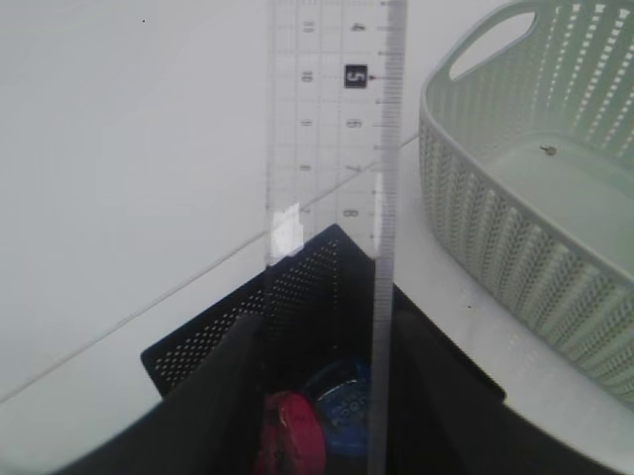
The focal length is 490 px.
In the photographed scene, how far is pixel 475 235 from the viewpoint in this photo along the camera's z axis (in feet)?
0.734

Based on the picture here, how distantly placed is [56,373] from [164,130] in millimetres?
177

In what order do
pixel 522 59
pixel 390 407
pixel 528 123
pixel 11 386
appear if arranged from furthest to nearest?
pixel 528 123 → pixel 522 59 → pixel 11 386 → pixel 390 407

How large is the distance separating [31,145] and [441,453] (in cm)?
36.2

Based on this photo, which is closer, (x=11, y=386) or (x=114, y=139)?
(x=11, y=386)

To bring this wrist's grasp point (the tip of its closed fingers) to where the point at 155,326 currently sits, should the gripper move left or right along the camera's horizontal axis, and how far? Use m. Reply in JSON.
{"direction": "left", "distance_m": 0.089}

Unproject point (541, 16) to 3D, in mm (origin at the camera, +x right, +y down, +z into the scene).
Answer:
(119, -109, 263)

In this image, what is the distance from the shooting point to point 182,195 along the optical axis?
314mm

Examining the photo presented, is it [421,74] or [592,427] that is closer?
[592,427]

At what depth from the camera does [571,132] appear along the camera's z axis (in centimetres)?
31.3

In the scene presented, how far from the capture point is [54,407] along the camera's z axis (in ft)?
0.781

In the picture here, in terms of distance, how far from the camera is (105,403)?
23.8 centimetres

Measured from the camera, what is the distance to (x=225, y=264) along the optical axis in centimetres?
28.2

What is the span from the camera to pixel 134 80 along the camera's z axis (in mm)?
385

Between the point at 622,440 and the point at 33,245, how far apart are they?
1.068ft

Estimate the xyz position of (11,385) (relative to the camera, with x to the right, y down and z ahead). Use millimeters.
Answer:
(-153, 82, 245)

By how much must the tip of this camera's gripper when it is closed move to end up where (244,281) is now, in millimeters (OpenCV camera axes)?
(-44, 2, 154)

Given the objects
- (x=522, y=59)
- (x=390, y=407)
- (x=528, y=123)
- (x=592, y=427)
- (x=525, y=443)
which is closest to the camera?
(x=525, y=443)

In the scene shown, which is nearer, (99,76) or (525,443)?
(525,443)

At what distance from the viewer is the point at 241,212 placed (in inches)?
11.94

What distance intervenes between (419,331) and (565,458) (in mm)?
44

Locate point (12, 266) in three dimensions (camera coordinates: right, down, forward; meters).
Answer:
(-0.179, 0.027, 0.288)

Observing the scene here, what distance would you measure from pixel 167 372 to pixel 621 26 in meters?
0.282

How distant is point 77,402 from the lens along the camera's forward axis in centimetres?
23.9

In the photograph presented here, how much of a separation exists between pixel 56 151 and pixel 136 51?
117 millimetres

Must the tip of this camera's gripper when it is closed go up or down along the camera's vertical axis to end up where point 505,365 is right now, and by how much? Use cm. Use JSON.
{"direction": "down", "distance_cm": 3.8}

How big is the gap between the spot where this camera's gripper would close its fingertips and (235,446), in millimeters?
38
